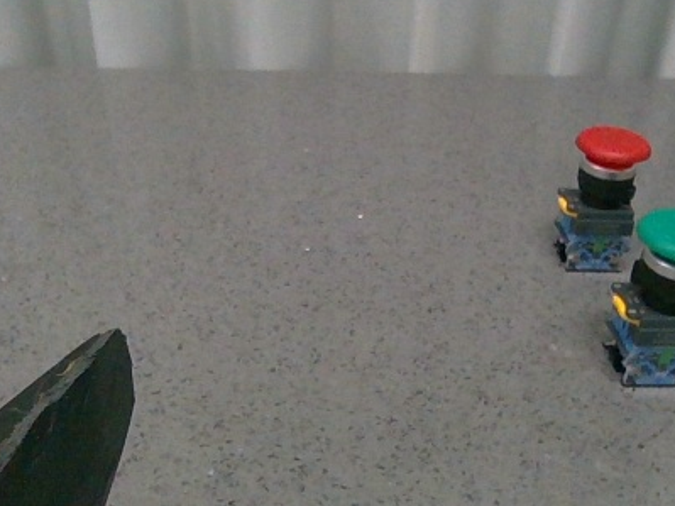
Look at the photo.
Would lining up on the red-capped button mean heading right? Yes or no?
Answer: yes
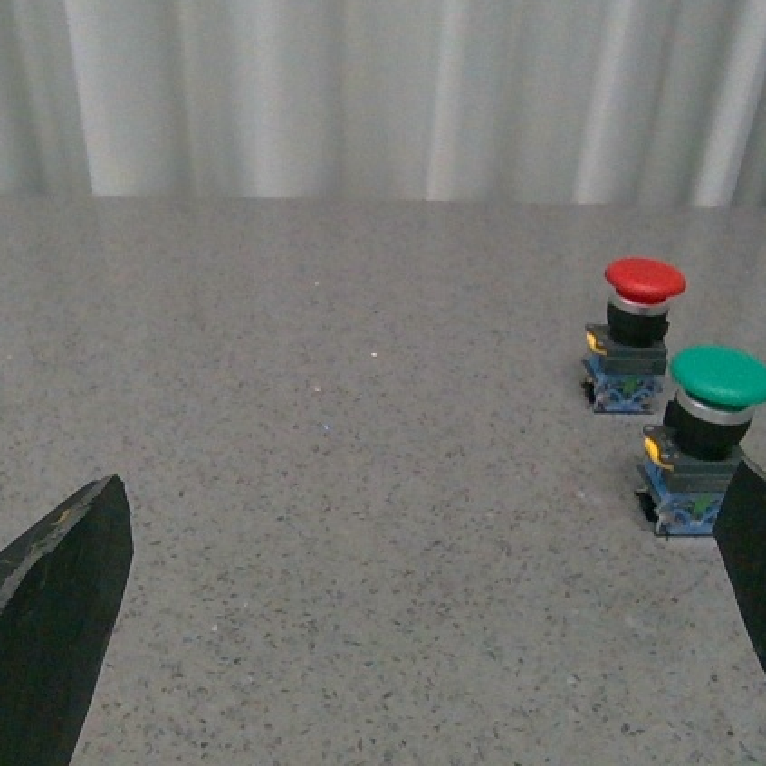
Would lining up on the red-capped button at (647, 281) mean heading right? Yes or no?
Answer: yes
